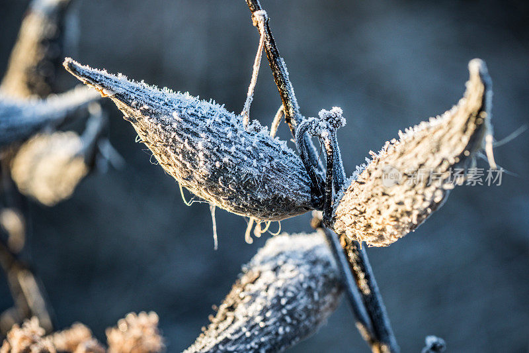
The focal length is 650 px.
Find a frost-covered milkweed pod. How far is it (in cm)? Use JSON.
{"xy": [209, 148], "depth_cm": 20.0}
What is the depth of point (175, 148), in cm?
20.2
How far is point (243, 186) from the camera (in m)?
0.204
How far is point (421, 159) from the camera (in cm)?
18.7
